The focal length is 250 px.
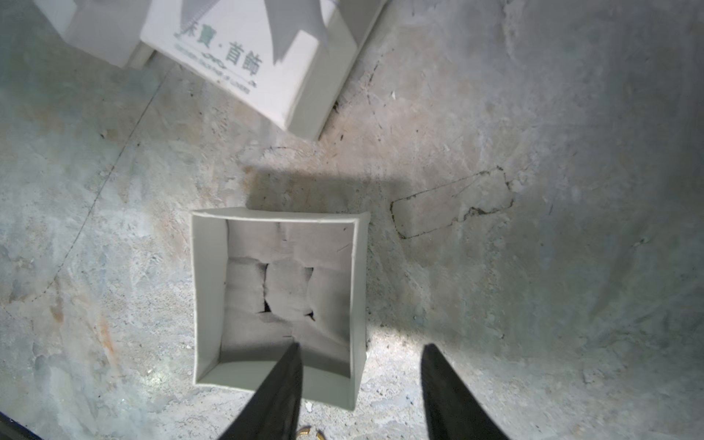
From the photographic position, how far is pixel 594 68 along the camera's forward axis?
104 millimetres

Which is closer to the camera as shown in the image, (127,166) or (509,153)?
(509,153)

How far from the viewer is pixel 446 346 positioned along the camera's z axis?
12.4 centimetres

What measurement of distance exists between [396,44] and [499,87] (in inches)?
1.99

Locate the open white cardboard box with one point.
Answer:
(206,296)

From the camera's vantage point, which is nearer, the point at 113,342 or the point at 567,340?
the point at 567,340

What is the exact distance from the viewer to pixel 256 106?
0.304 ft

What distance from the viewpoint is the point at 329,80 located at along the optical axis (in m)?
0.101

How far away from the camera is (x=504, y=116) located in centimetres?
11.2

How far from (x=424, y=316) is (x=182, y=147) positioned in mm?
159

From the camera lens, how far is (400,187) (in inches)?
4.81

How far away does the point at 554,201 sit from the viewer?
0.364 ft

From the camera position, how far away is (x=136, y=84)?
0.470ft

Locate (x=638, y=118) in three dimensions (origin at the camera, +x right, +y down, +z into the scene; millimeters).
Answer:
(117, -39, 103)

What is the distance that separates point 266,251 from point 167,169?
77 mm

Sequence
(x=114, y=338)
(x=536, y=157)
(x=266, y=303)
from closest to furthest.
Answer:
(x=536, y=157), (x=266, y=303), (x=114, y=338)

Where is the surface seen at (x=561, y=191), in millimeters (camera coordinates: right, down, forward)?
(91, -11, 110)

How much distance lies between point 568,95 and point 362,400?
17.0 cm
